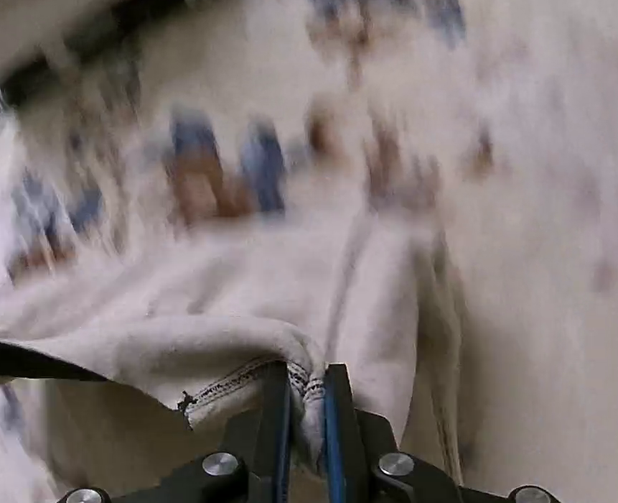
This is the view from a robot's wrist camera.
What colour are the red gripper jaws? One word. Black
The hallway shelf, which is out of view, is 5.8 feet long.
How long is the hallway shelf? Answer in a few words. 5.8 feet
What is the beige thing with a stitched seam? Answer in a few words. A piece of cloth, possibly a garment
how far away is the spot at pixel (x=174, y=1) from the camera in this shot 370 mm from the camera.
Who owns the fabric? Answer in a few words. Can't tell from the photo
